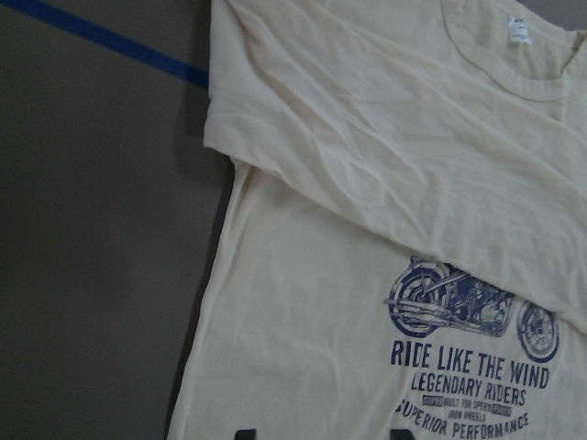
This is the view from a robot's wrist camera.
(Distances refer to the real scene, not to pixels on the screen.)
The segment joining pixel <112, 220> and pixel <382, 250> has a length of 17.2 centimeters.
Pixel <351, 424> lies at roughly 27.5 centimeters from the camera.
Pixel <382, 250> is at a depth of 29.3 centimeters.
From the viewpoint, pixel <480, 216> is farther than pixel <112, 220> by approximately 9.6 centimeters.
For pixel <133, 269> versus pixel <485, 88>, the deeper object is pixel <485, 88>.
